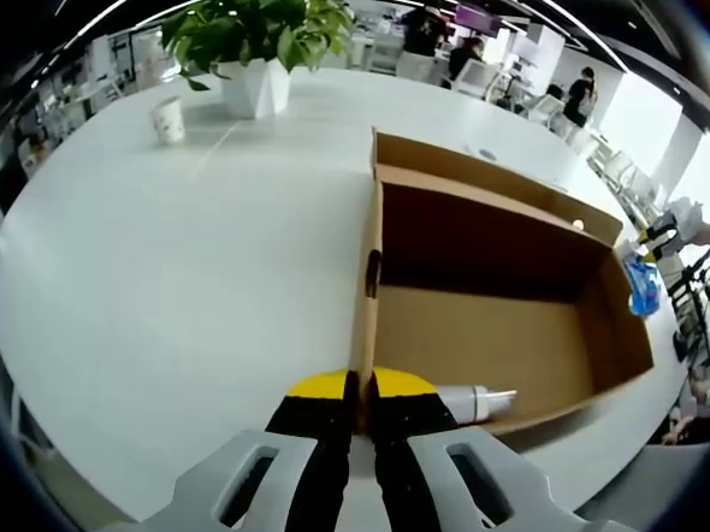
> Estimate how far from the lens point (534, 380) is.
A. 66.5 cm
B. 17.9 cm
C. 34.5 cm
B.
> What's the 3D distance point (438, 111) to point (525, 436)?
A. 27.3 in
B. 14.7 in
A.
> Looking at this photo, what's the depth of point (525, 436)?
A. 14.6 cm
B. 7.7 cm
A.
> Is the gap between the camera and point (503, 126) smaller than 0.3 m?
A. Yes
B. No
B.
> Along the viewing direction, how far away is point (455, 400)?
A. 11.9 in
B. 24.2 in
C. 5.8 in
C.
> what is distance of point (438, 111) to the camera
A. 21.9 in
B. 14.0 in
A.
